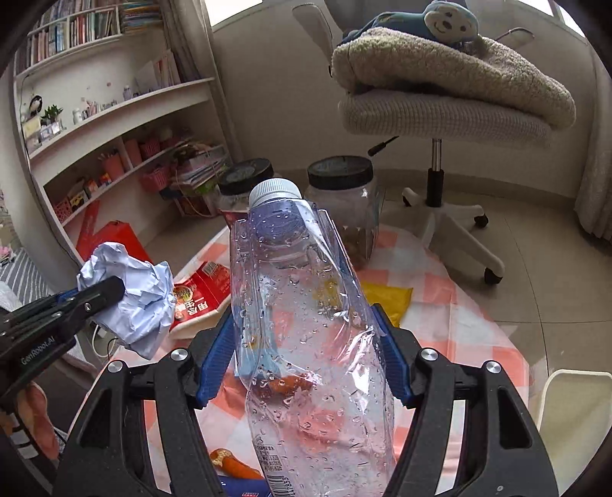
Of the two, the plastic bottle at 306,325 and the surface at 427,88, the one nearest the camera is the plastic bottle at 306,325.
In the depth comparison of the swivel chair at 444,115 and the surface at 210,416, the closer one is the surface at 210,416.
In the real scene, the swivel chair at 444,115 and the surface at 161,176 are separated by 130.4 centimeters, point to point.
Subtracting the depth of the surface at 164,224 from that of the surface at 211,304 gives -98.0 centimeters.
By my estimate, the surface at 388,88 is 32.0 centimeters from the camera.
